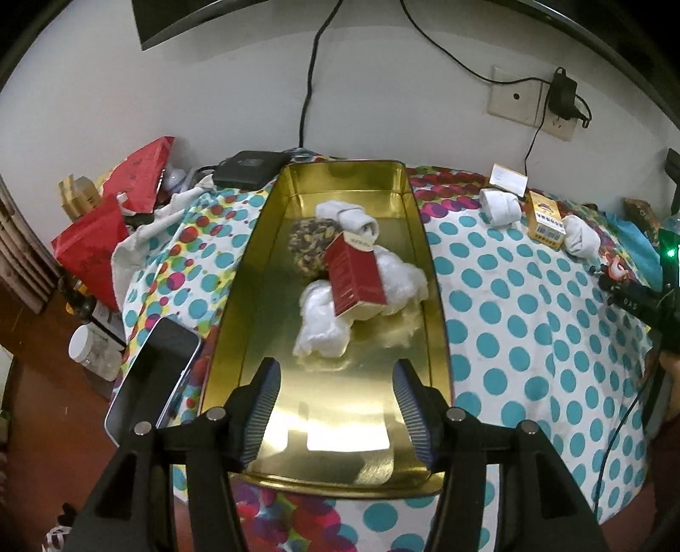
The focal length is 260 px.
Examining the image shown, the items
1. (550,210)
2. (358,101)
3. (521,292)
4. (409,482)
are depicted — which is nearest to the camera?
(409,482)

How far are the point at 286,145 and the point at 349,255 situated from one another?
35.2 cm

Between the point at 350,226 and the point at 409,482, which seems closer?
the point at 409,482

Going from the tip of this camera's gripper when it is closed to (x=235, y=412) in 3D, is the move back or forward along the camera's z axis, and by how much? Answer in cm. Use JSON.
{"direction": "back", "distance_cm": 5.5}

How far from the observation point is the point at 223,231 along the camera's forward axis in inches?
12.54

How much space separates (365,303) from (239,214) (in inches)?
9.87

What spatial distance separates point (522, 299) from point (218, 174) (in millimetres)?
480

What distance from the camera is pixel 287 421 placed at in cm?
18.2

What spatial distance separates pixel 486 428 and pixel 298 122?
47.5 centimetres

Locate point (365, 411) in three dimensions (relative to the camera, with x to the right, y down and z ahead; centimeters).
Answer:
(2.2, 9.0, 18.3)

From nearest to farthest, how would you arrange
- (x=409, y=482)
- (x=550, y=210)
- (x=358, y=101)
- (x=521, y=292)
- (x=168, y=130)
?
1. (x=409, y=482)
2. (x=521, y=292)
3. (x=550, y=210)
4. (x=358, y=101)
5. (x=168, y=130)

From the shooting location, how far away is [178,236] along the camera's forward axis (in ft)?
1.040

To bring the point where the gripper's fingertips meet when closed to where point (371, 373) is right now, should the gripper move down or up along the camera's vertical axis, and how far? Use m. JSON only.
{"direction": "down", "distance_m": 0.030}

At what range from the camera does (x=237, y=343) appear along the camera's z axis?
20.0 cm

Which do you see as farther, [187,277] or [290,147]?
[290,147]

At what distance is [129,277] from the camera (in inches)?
12.55

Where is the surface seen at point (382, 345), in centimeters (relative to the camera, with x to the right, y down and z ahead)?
(3.9, 4.4, 21.3)

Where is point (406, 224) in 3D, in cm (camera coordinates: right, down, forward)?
(8.4, -8.0, 29.6)

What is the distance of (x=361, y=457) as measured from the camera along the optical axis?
0.533ft

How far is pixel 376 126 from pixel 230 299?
35.9 centimetres

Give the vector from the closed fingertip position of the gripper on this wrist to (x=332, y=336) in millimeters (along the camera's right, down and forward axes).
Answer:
(-3, -3, 56)

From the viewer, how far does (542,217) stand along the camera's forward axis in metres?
0.262

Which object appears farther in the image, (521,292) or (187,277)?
(187,277)

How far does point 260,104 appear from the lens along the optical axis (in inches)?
13.96

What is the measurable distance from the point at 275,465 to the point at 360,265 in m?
0.166

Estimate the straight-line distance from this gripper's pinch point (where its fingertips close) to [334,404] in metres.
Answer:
0.077

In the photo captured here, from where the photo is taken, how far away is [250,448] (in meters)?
0.070
